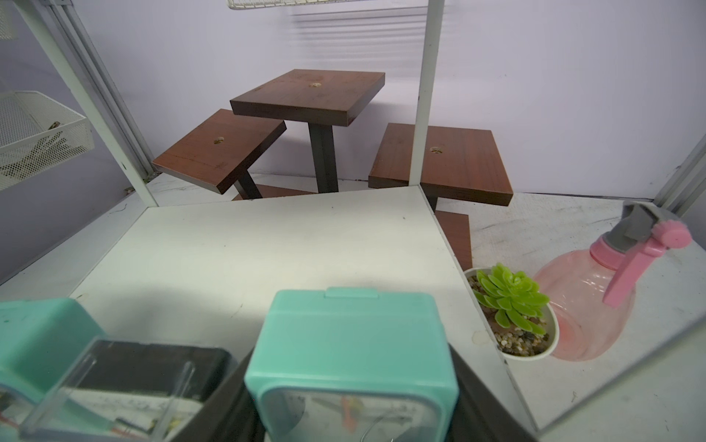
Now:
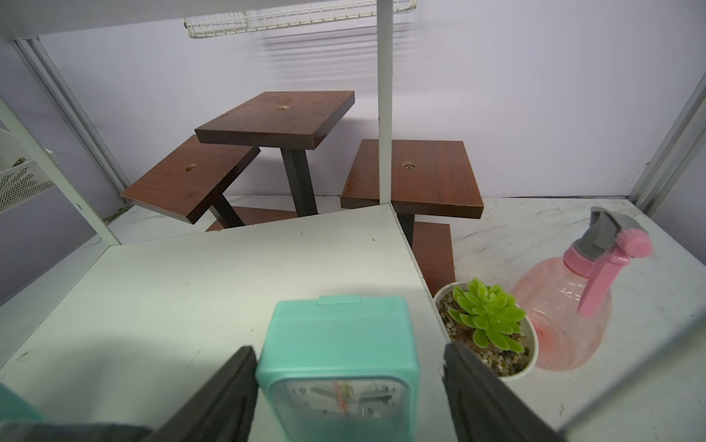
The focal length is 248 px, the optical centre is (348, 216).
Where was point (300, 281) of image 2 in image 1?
[334, 251]
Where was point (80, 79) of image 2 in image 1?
[110, 48]
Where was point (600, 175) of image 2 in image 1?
[626, 176]
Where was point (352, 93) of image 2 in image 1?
[383, 75]
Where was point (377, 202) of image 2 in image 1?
[406, 183]
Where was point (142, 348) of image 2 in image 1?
[188, 299]
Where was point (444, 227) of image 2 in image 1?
[463, 218]
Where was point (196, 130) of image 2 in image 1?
[231, 102]
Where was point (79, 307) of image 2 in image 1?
[125, 259]
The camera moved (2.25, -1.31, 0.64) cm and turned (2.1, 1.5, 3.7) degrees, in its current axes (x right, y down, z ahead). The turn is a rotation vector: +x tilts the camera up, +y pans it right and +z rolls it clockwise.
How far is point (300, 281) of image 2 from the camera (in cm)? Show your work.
Same point in image 1: (334, 251)
Lens distortion: small
With the camera's turn undone = (334, 251) rotated by (-2.1, -1.5, -3.7) degrees = (330, 261)
Disparity in x = 330 - 300 = 30 px
Pixels from centre = 330 - 348 = -18 px
Depth = (focal length * move right - pixels from centre * move ahead) / disparity = (248 * 2.25 - (-18) * 0.64) / 30 = (558 - (-11.52)) / 30 = 569.52 / 30 = 19.0 cm
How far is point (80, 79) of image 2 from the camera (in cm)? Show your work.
Same point in image 1: (110, 48)
Lens distortion: small, but non-square pixels can throw off triangulation
Depth: about 52.9 cm
